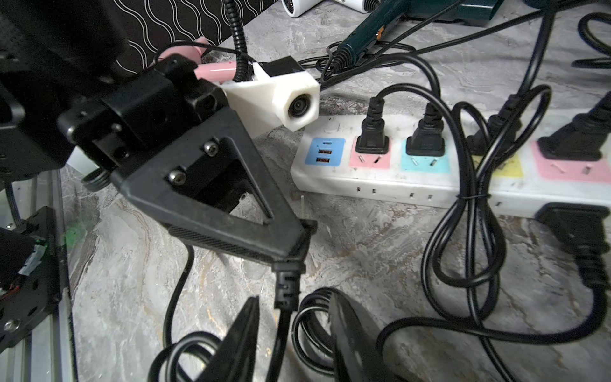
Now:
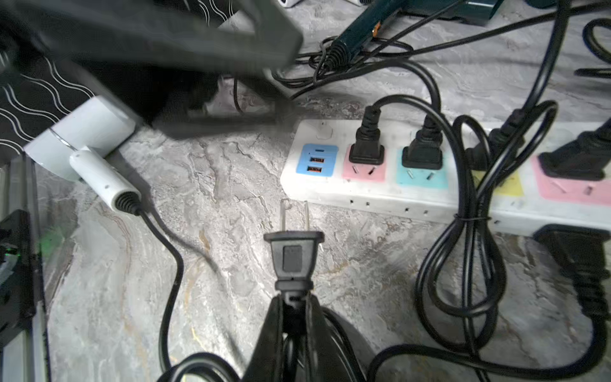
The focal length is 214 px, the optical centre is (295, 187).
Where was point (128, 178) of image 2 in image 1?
hidden
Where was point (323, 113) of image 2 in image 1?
[330, 111]
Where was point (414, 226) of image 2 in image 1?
[419, 212]
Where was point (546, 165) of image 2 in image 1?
[544, 148]
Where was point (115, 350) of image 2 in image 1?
[136, 330]
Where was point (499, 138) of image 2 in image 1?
[497, 123]
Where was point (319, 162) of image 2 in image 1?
[327, 153]
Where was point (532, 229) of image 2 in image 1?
[534, 210]
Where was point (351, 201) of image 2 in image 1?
[358, 188]
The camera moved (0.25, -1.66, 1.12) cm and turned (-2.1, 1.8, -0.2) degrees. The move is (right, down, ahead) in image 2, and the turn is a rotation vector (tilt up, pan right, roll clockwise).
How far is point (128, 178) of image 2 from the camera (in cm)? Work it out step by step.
Match in image 1: hidden, so can't triangulate
Depth by eye ~ 30.6 cm
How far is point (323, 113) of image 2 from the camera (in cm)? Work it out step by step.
Match in image 1: (330, 111)
Lens distortion: small
With the camera's turn undone = (330, 111) rotated by (2.1, -1.8, 0.2) degrees = (324, 103)
Parallax in y = 103 - 113 = -10 px
Pixels from centre = 103 - 187 = -84 px
Depth = (focal length * move down - pixels from centre * move ahead) / parallax = (214 * (-1.66) - (-84) * 1.12) / (-10) = (-355.24 - (-94.08)) / (-10) = -261.16 / (-10) = 26.1 cm
